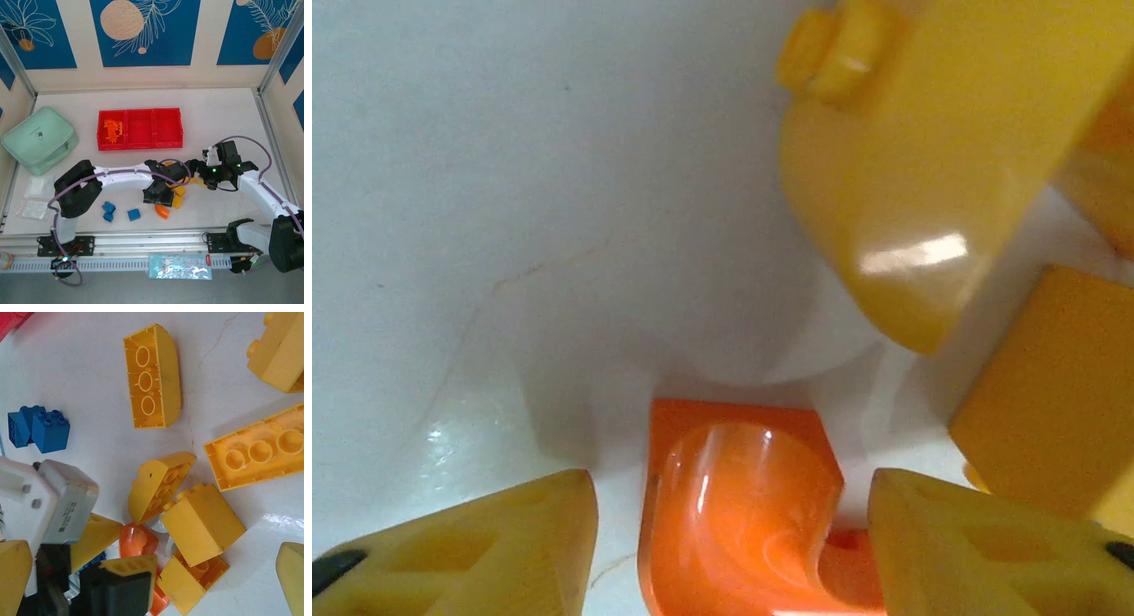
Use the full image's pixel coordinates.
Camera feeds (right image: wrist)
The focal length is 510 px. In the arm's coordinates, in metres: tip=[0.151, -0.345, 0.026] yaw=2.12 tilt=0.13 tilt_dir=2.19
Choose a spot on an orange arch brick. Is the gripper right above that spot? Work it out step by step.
Orange arch brick: pixel (742, 507)
Spot straight below the gripper: (731, 494)
Error right in the picture ≈ 0.002 m
Error up in the picture ≈ 0.003 m
Picture right, in the arm's axes = (cos(yaw), sin(yaw)) = (cos(2.12), sin(2.12)) = (-0.522, 0.853)
Picture up, in the arm's axes = (-sin(yaw), cos(yaw)) = (-0.853, -0.522)
Move = error right * picture right + error up * picture up = 0.002 * (-0.522, 0.853) + 0.003 * (-0.853, -0.522) = (-0.004, 0.000) m
New position = tip + move = (0.151, -0.345) + (-0.004, 0.000) = (0.147, -0.345) m
Length of the move = sqrt((-0.004)^2 + 0.000^2) = 0.004 m
Lined up (within 0.02 m)? 0.004 < 0.02, so yes
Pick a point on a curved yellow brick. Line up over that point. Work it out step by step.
Curved yellow brick: pixel (929, 169)
Spot straight below the gripper: (731, 494)
Error right in the picture ≈ 0.015 m
Error up in the picture ≈ 0.063 m
Picture right, in the arm's axes = (cos(yaw), sin(yaw)) = (cos(2.12), sin(2.12)) = (-0.522, 0.853)
Picture up, in the arm's axes = (-sin(yaw), cos(yaw)) = (-0.853, -0.522)
Move = error right * picture right + error up * picture up = 0.015 * (-0.522, 0.853) + 0.063 * (-0.853, -0.522) = (-0.062, -0.020) m
New position = tip + move = (0.151, -0.345) + (-0.062, -0.020) = (0.089, -0.365) m
Length of the move = sqrt((-0.062)^2 + (-0.020)^2) = 0.065 m
Lined up to begin with (within 0.02 m)? 0.065 >= 0.02, so no
